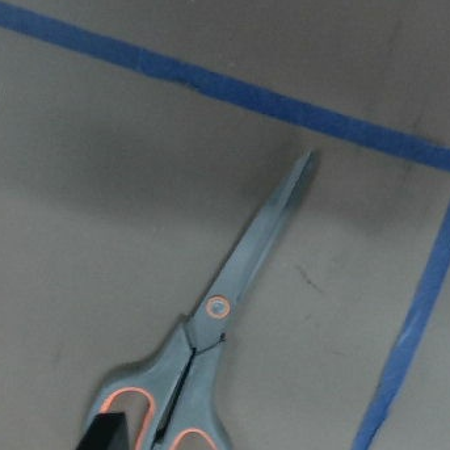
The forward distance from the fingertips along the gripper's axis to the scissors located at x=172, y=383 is 12 centimetres.
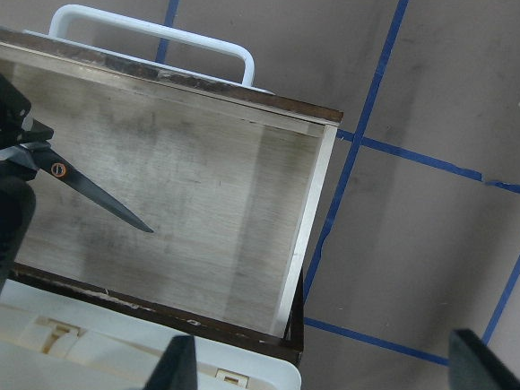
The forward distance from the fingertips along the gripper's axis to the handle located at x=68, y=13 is 18 centimetres.
